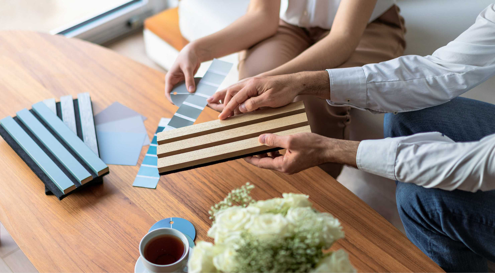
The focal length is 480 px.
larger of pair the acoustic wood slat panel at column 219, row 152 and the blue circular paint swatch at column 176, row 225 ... The acoustic wood slat panel
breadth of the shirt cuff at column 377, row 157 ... 2.7 inches
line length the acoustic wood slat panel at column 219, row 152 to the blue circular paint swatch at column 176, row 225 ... 6.0 inches
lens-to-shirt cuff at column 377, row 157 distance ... 34.1 inches
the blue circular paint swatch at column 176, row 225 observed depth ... 34.0 inches
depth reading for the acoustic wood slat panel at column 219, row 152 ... 34.8 inches
